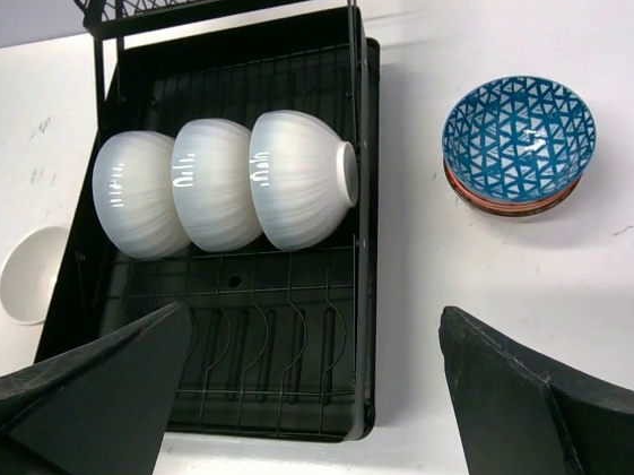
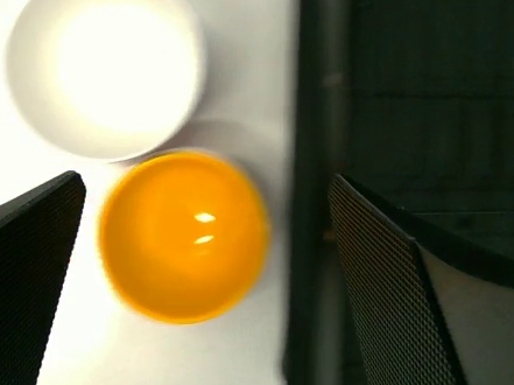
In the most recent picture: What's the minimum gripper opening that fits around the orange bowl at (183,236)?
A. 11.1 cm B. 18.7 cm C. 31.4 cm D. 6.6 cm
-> A. 11.1 cm
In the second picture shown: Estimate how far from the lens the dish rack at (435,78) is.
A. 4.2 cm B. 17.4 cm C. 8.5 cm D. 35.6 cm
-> D. 35.6 cm
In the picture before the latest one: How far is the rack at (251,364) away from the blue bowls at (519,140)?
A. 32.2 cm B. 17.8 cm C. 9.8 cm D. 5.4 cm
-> A. 32.2 cm
